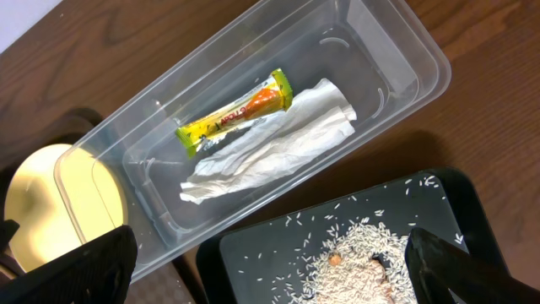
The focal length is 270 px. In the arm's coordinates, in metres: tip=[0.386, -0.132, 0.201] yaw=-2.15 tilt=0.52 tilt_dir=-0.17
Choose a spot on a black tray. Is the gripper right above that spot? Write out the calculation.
Black tray: at (443, 207)
Going straight down, the gripper lands at: (310, 190)
Gap right in the image ≈ 0.130 m
Gap up in the image ≈ -0.012 m
Image right, in the arm's axes = (cos(yaw), sin(yaw)) = (cos(-2.15), sin(-2.15)) = (-0.547, -0.837)
Image up, in the arm's axes = (-sin(yaw), cos(yaw)) = (0.837, -0.547)
Move = gap right · image right + gap up · image up = 0.130 · (-0.547, -0.837) + (-0.012) · (0.837, -0.547) = (-0.081, -0.102) m
Goal = tip + move = (0.386, -0.132) + (-0.081, -0.102) = (0.305, -0.234) m
Distance to move = √((-0.081)² + (-0.102)²) = 0.130 m
Lined up (within 0.02 m)? 0.130 ≥ 0.02, so no
